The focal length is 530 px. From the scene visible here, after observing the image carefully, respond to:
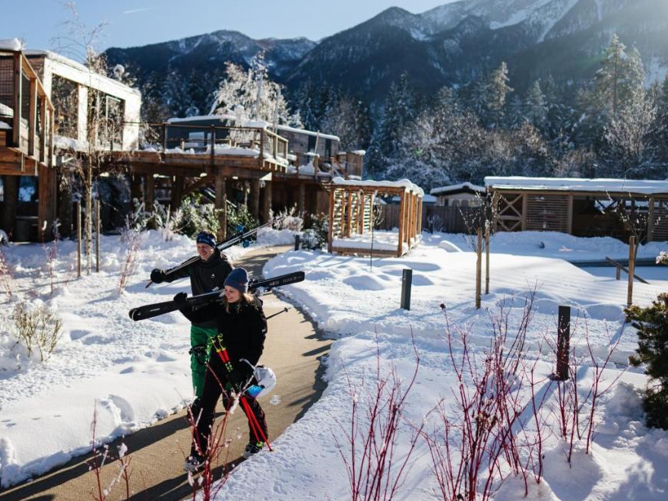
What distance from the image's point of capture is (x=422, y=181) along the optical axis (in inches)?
1827

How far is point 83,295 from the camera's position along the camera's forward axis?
987cm

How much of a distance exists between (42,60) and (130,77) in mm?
20924

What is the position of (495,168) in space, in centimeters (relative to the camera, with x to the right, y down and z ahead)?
(1305, -678, 4450)

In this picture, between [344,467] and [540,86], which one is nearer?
[344,467]

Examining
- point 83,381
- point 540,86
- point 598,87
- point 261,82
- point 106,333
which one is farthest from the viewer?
point 540,86

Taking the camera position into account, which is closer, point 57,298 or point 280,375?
point 280,375

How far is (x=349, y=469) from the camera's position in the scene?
3.59 m

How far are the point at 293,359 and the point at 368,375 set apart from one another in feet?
4.10

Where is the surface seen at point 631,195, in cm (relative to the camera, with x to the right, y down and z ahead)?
(1366, -260, 2590)

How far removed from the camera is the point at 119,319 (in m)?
8.11

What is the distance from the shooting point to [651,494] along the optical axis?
386 cm

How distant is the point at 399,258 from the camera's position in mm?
16165

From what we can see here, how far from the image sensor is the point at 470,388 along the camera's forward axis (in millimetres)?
5631

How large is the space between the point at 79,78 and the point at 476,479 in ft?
60.3

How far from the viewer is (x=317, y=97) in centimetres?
6231

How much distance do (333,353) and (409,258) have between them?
10.1m

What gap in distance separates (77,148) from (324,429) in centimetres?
1436

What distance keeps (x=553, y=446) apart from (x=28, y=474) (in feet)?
12.9

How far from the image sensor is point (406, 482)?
3788 millimetres

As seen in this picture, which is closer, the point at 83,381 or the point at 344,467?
the point at 344,467

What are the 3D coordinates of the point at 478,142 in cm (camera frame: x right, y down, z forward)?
(1221, -928, 4623)

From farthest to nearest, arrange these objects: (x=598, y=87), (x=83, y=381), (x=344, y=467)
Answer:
(x=598, y=87) > (x=83, y=381) > (x=344, y=467)
